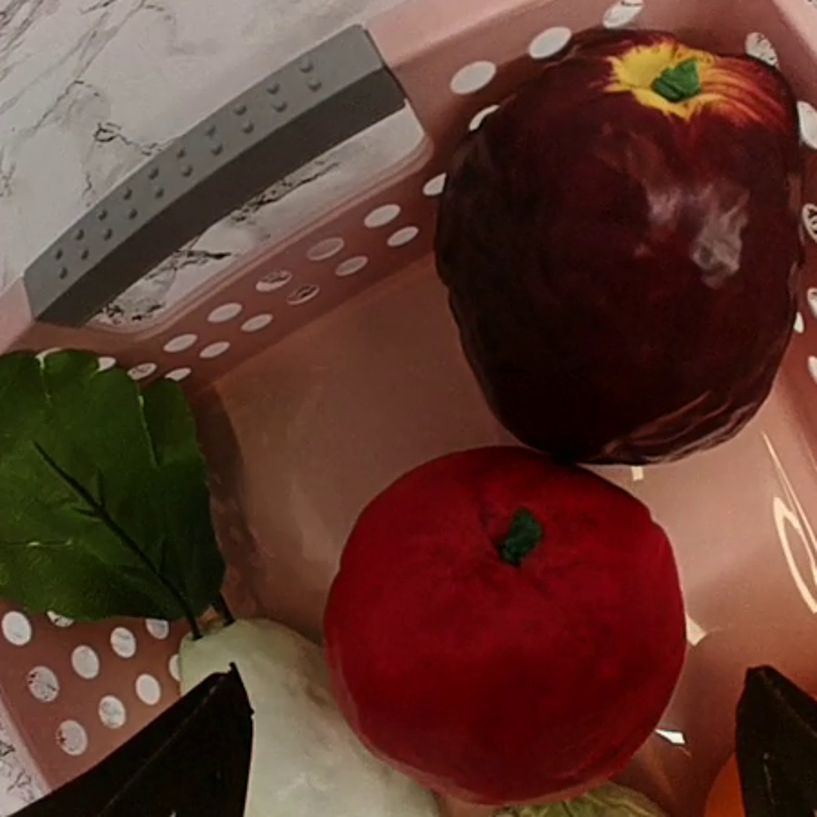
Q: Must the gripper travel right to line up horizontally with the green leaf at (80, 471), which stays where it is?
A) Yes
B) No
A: B
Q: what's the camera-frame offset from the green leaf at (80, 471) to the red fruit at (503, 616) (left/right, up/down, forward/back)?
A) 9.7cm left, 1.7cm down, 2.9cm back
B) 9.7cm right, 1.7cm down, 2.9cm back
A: B
